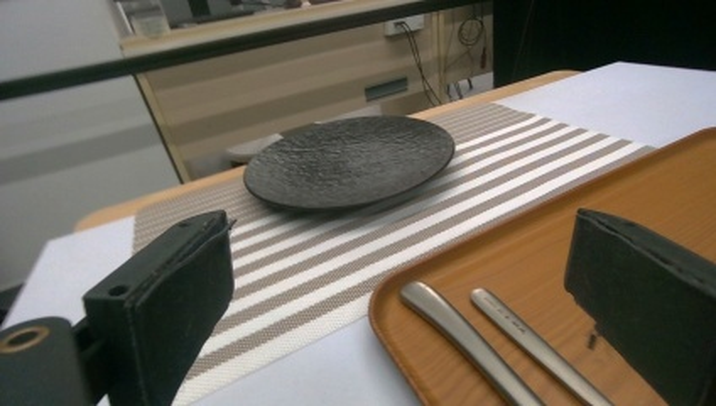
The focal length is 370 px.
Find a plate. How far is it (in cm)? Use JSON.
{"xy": [352, 163], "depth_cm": 37.7}
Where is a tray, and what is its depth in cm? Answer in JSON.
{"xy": [657, 192], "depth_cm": 27.0}
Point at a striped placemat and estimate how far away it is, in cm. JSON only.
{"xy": [314, 257], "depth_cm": 26.3}
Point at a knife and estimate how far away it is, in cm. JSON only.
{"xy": [424, 300], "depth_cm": 20.5}
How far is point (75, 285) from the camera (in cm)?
27.7
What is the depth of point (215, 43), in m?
0.955
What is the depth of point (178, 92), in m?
1.239
